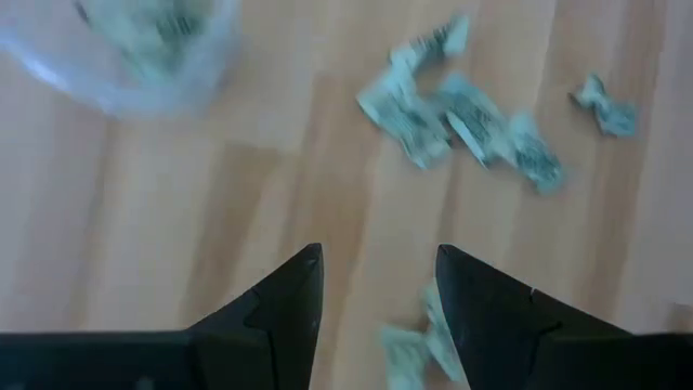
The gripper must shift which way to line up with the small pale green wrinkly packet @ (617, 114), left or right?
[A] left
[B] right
B

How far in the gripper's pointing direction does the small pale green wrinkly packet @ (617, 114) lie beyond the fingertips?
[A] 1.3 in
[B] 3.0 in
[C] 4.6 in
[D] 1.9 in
C

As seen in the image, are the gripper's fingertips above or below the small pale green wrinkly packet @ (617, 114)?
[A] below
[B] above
A

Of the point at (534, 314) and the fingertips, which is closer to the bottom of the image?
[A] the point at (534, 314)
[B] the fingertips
A

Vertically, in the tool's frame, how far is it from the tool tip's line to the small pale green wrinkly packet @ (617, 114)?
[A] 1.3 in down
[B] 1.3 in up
B

